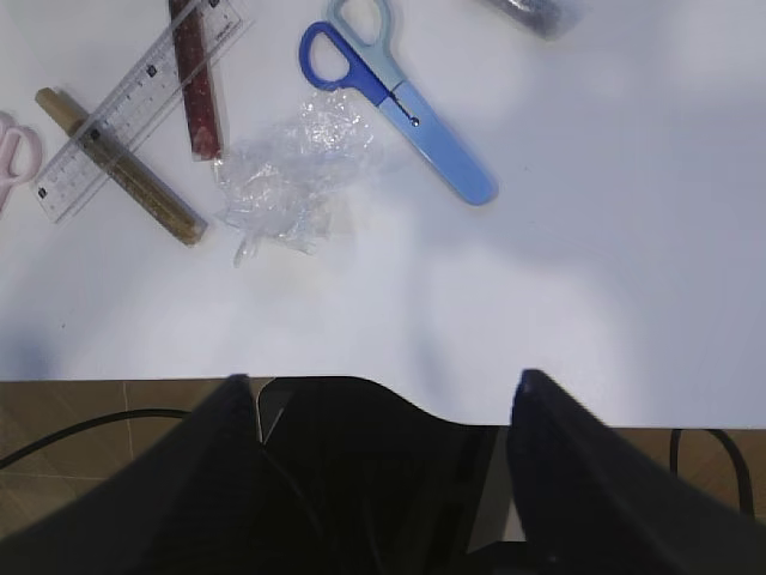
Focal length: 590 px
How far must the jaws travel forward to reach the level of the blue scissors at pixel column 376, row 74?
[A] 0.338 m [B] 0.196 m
[B] 0.196 m
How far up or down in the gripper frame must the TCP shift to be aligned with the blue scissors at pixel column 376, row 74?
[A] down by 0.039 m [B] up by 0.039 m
[B] up by 0.039 m
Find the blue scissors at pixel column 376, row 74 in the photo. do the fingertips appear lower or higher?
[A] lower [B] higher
[A] lower
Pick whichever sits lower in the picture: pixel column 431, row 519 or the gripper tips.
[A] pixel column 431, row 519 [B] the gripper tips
[A] pixel column 431, row 519
